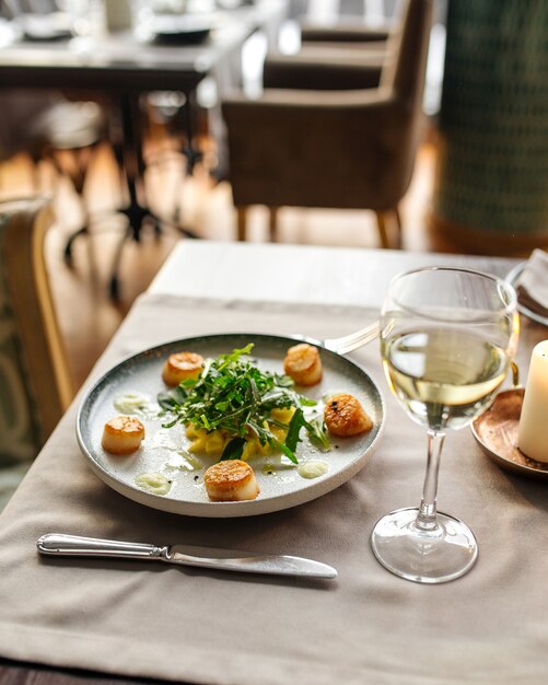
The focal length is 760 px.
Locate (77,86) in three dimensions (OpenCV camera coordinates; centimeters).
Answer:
(-65, -84, 249)

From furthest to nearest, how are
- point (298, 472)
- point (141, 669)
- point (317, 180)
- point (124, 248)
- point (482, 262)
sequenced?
1. point (124, 248)
2. point (317, 180)
3. point (482, 262)
4. point (298, 472)
5. point (141, 669)

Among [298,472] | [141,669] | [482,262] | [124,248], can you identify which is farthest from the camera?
[124,248]

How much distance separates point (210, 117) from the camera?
4230 mm

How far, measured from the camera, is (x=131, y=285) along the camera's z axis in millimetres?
2865

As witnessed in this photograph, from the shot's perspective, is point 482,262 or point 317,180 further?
point 317,180

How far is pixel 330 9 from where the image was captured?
4512 mm

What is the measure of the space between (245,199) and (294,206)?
0.18 meters

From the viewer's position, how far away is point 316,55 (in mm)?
3217

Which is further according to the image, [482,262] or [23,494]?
[482,262]

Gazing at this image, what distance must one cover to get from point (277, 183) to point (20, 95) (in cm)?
121

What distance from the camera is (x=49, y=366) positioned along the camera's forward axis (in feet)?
3.95

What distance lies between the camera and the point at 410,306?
0.59 metres

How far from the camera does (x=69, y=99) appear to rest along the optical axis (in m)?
3.30

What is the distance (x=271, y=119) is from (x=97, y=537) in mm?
2087

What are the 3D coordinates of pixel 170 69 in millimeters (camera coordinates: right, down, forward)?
(-325, -855, 2379)

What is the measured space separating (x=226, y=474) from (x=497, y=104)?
101 inches

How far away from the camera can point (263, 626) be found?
56 cm

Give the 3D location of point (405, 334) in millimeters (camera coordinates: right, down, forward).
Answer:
(99, -6, 572)

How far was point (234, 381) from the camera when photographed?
75 centimetres

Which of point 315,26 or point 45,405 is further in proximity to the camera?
point 315,26

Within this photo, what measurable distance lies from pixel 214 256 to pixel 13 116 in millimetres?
2156

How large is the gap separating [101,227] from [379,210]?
1.28 m
